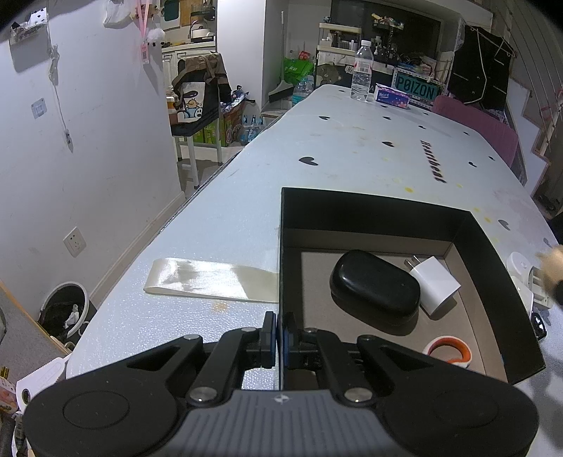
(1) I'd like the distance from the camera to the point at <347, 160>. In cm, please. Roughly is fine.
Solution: Looks like 41 centimetres.
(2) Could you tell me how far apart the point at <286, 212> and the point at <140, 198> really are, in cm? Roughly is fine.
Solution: 113 centimetres or so.
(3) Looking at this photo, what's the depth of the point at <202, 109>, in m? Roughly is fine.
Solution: Its depth is about 1.22 metres.
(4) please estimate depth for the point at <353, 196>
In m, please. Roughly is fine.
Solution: Approximately 0.21 metres.
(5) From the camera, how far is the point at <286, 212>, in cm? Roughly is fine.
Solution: I'd say 23 centimetres.
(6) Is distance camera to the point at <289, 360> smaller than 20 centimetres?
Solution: Yes.
